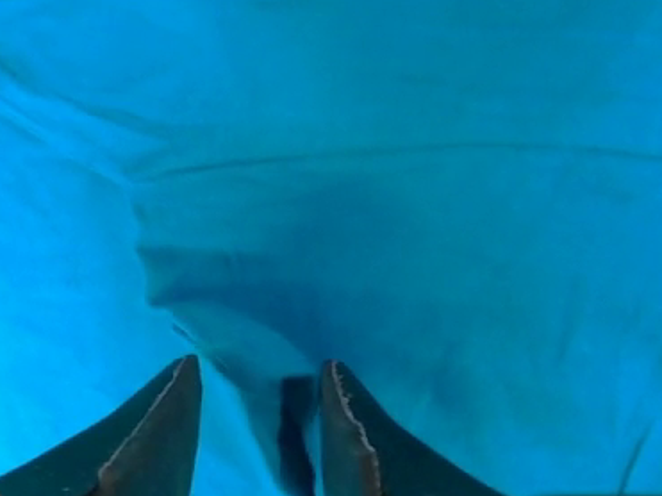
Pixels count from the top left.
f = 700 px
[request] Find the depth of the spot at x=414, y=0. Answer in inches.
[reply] About 5.7 inches
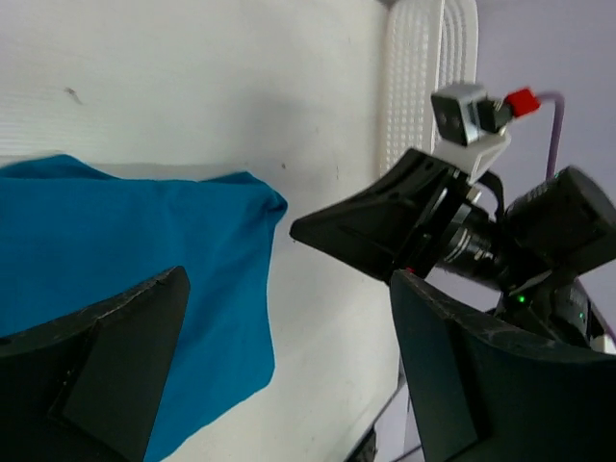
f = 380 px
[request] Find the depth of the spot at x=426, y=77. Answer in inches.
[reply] About 19.5 inches
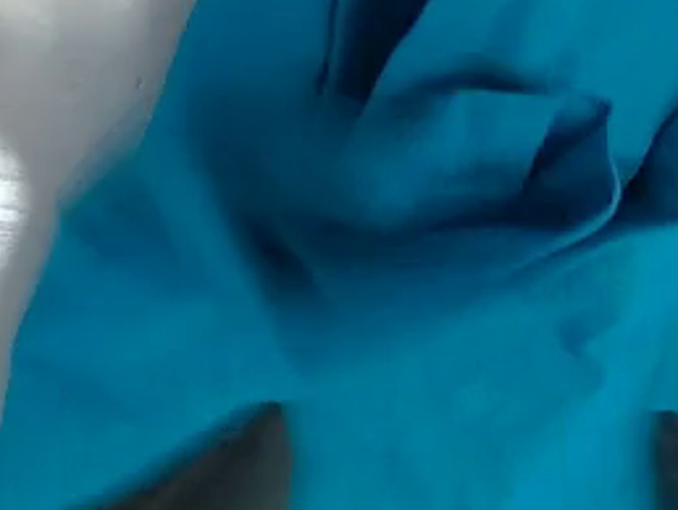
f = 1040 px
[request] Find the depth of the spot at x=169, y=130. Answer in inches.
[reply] About 7.1 inches
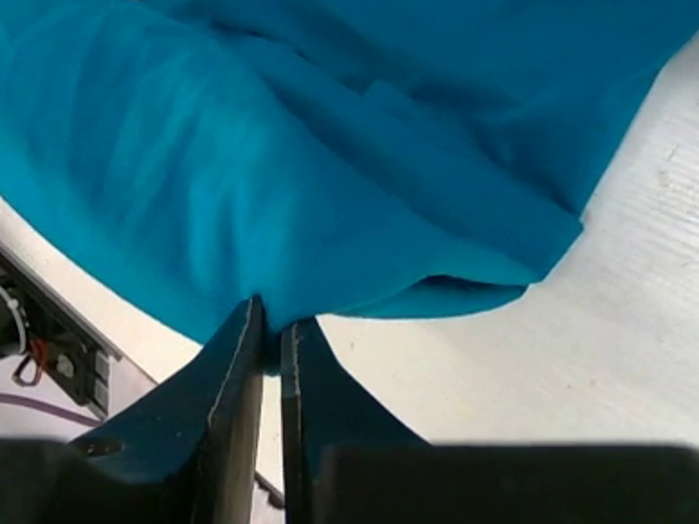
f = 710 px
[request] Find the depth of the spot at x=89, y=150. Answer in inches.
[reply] About 7.1 inches
